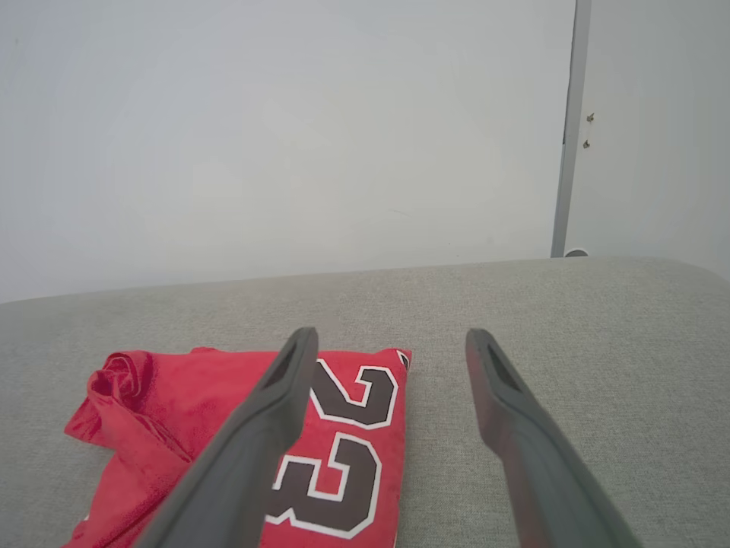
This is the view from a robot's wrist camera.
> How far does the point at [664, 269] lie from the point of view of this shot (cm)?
About 38.4 centimeters from the camera.
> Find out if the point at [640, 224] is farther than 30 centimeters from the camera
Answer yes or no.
Yes
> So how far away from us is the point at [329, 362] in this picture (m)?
About 0.241 meters from the camera.
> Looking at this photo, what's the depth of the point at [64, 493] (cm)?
It's 25.3 centimeters away.
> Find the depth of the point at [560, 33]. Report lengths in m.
I'd say 0.482 meters.
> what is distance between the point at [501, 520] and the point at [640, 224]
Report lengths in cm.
About 59.5 centimeters, straight-line.
